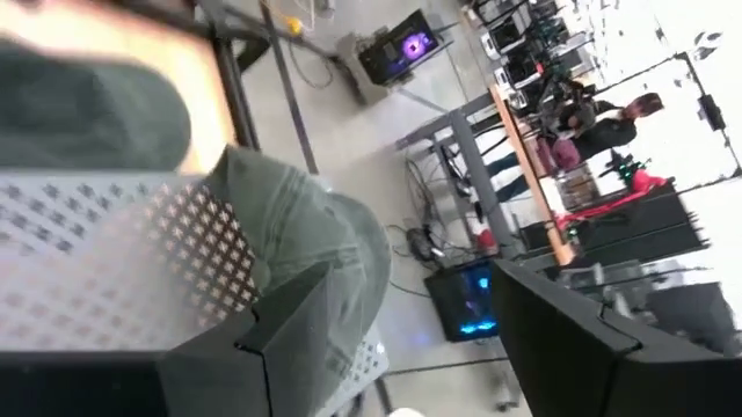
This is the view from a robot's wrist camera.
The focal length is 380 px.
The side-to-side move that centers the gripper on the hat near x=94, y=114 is 254 millimetres left.
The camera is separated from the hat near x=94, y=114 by 324 millimetres.
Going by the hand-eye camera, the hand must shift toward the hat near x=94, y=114 up.
